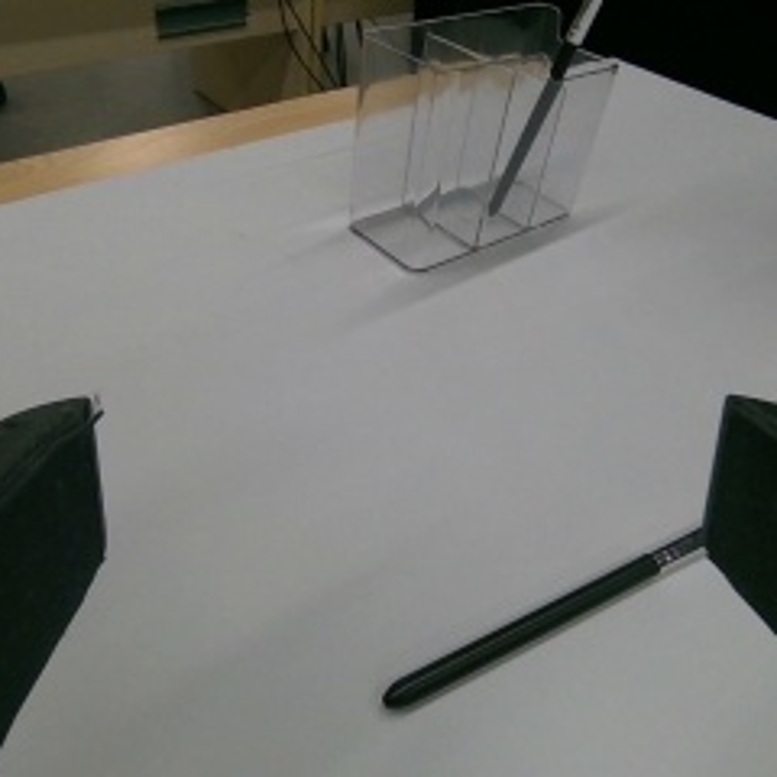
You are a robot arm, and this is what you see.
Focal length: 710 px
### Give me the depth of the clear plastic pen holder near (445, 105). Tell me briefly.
The clear plastic pen holder near (445, 105) sits about 300 mm away.

